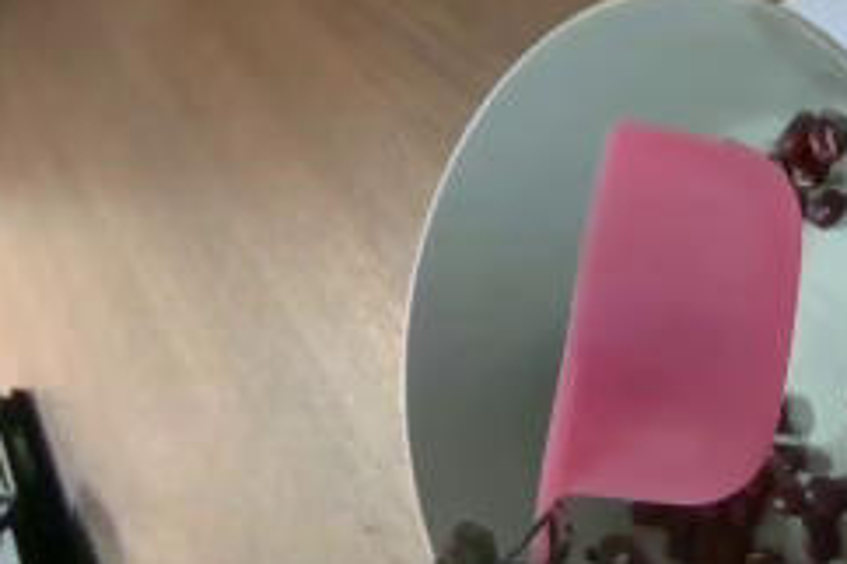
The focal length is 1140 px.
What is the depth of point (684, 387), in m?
0.139
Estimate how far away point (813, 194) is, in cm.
20.4
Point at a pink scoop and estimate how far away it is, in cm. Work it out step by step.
Pixel: (691, 264)
Edge pixels: (650, 497), (715, 139)
Apparent size = sqrt((715 - 650)^2 + (497 - 139)^2) = 364 px
Real size: about 4.6 cm
Distance = focal length * real size / apparent size = 1140 * 4.6 / 364 = 14.4 cm
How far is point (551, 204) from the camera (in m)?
0.225
